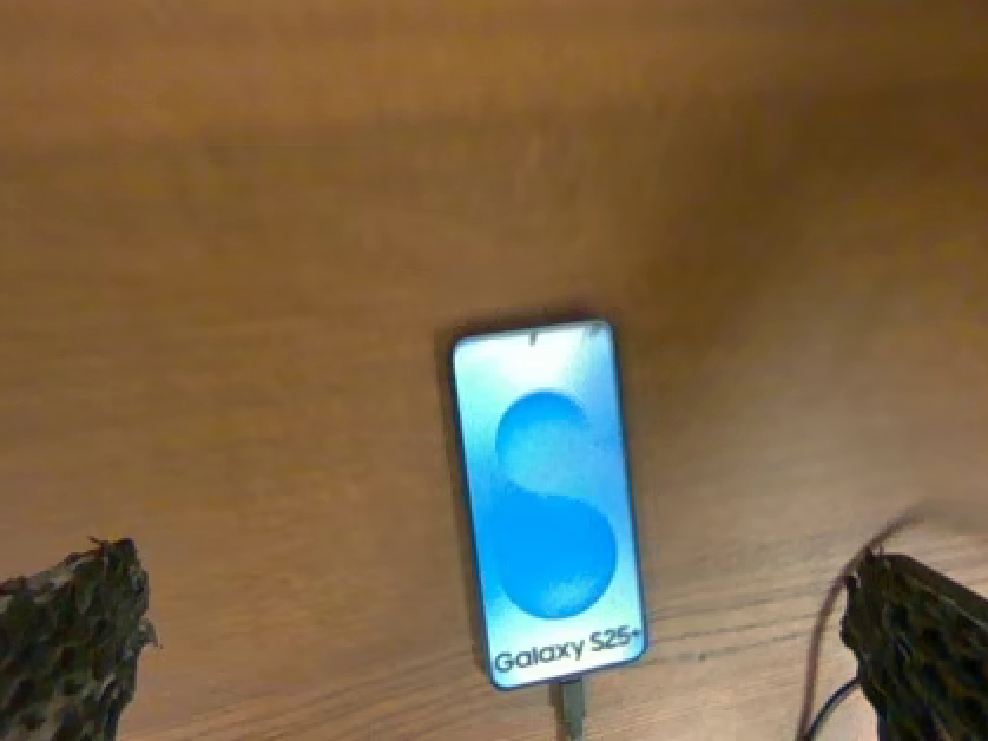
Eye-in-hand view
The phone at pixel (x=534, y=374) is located 24.2cm from the end effector's fingertips.
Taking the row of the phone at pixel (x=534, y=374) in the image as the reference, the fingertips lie below it.
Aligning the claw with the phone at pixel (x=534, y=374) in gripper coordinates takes 1.0cm right and 9.8cm down.
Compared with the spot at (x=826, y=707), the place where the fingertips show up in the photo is higher.
